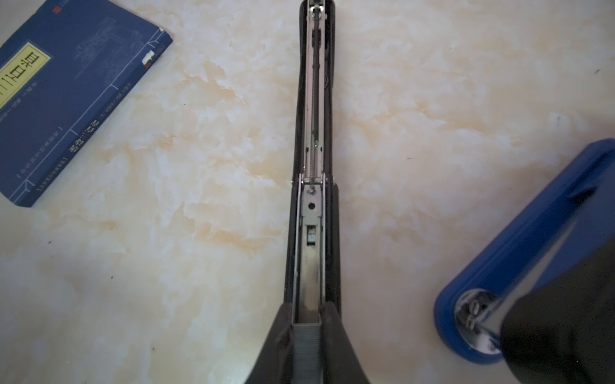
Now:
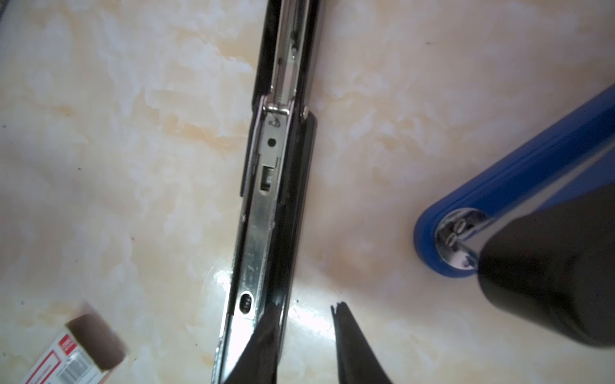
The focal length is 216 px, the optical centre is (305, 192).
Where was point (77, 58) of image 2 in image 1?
[130, 183]
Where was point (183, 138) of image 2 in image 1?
[214, 242]
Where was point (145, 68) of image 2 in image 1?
[186, 187]
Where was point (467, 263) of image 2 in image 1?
[493, 347]
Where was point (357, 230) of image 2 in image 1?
[380, 320]
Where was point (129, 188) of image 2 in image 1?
[157, 294]
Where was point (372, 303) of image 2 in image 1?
out of view
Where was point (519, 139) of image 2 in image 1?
[499, 224]
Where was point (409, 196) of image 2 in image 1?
[421, 282]
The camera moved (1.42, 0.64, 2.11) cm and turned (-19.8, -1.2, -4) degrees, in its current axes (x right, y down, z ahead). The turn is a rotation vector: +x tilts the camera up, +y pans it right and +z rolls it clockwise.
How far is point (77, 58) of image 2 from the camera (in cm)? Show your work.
Match in image 1: (130, 183)
Lens distortion: small, but non-square pixels can throw off triangulation
Depth ~ 14.0 cm
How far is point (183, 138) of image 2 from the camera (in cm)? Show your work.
Match in image 1: (214, 242)
Lens distortion: small
Without the rotation = (214, 242) rotated by (19.8, 1.2, 4) degrees = (220, 160)
Disparity in x = 220 - 183 = 37 px
Pixels from centre = 220 - 305 = -85 px
Depth = (focal length * move right - pixels from centre * move ahead) / disparity = (216 * 1.42 - (-85) * 2.11) / 37 = (306.72 - (-179.35)) / 37 = 486.07 / 37 = 13.1 cm
